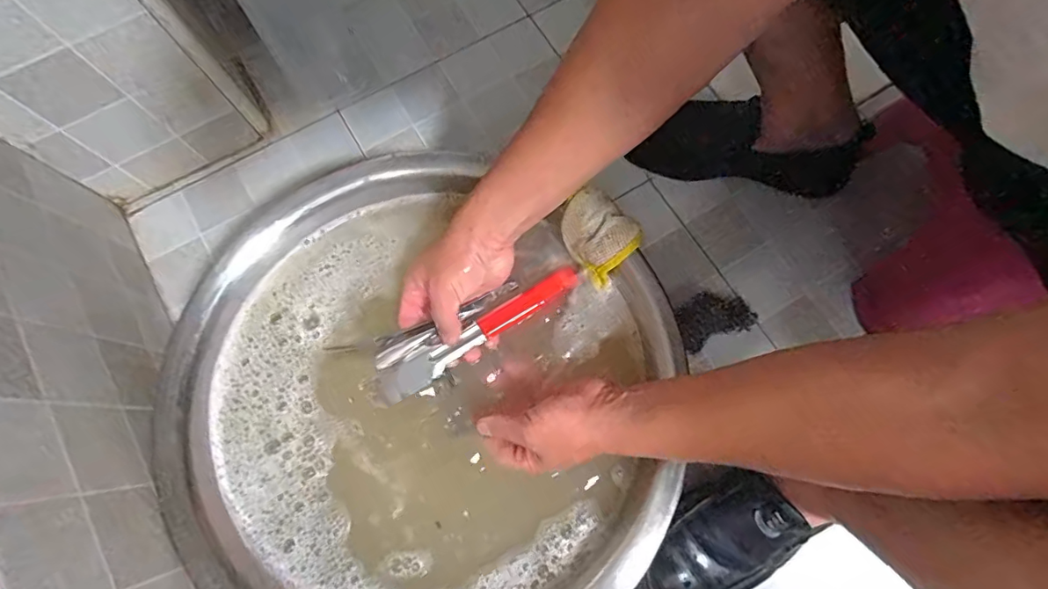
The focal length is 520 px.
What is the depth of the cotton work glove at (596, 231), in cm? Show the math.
Opposite edges: (565, 205), (625, 260)
True size ≈ 8.0 cm
Size in pixels = sqrt((625 - 565)^2 + (260 - 205)^2) = 81 px
Depth = focal length * true size / size in pixels = 520 * 8.0 / 81 = 51.4 cm
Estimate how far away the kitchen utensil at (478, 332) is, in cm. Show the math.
Opposite edges: (382, 397), (572, 266)
True size ≈ 22.3 cm
Size in pixels = sqrt((572 - 382)^2 + (397 - 266)^2) = 231 px
Depth = focal length * true size / size in pixels = 520 * 22.3 / 231 = 50.2 cm
